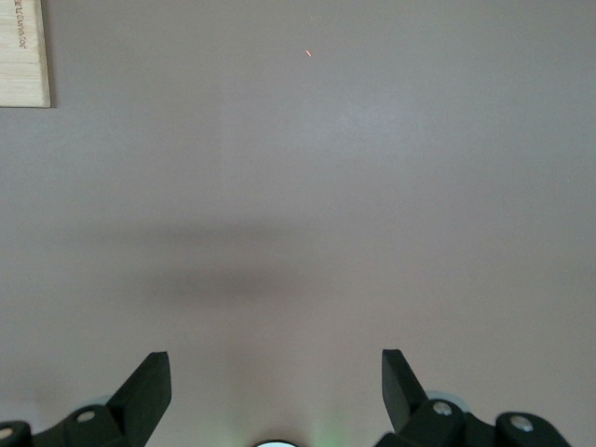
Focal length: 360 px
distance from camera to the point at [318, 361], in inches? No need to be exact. Looks like 26 in.
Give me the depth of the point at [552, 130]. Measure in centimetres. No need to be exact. Somewhere near 58 cm.
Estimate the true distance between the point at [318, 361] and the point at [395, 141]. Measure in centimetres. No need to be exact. Around 41 cm.
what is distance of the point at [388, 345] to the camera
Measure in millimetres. It's 644 mm away.
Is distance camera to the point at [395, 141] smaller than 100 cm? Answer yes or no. yes
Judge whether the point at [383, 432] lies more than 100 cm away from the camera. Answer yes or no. no
